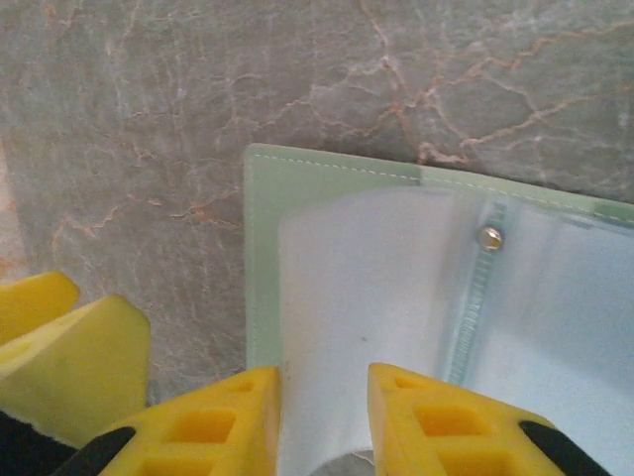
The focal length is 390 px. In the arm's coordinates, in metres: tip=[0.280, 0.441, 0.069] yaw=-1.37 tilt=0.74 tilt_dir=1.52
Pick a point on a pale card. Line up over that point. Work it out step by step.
Pale card: pixel (347, 297)
Going straight down, the gripper lands at: (413, 313)
Offset right in the picture ≈ -0.025 m
Offset up in the picture ≈ 0.000 m
Picture right, in the arm's axes = (cos(yaw), sin(yaw)) = (cos(-1.37), sin(-1.37)) = (0.199, -0.980)
Picture up, in the arm's axes = (-sin(yaw), cos(yaw)) = (0.980, 0.199)
Move = offset right × picture right + offset up × picture up = -0.025 × (0.199, -0.980) + 0.000 × (0.980, 0.199) = (-0.005, 0.025) m
Target = tip + move = (0.280, 0.441) + (-0.005, 0.025) = (0.275, 0.466) m
Distance to move = √((-0.005)² + 0.025²) = 0.025 m
Lined up before moving (within 0.02 m)? 0.025 ≥ 0.02, so no
